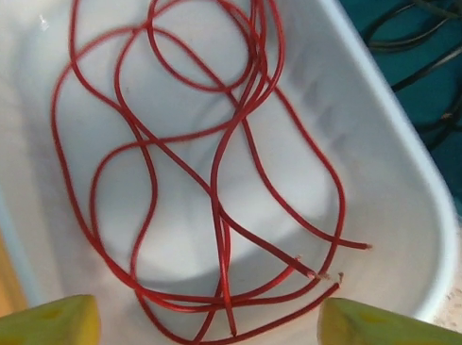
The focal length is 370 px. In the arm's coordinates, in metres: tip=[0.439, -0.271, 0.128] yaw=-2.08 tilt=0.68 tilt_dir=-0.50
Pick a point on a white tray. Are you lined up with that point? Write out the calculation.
White tray: pixel (430, 202)
Where the gripper would land if lowered straight down: (209, 286)
Gap right in the image ≈ 0.084 m
Gap up in the image ≈ 0.037 m
Image right, in the arm's axes = (cos(yaw), sin(yaw)) = (cos(-2.08), sin(-2.08)) = (-0.487, -0.873)
Image up, in the arm's axes = (-sin(yaw), cos(yaw)) = (0.873, -0.487)
Move = gap right × image right + gap up × image up = 0.084 × (-0.487, -0.873) + 0.037 × (0.873, -0.487) = (-0.009, -0.091) m
Goal = tip + move = (0.439, -0.271) + (-0.009, -0.091) = (0.430, -0.362) m
Length of the move = √((-0.009)² + (-0.091)²) = 0.091 m
Lined up (within 0.02 m)? 0.091 ≥ 0.02, so no
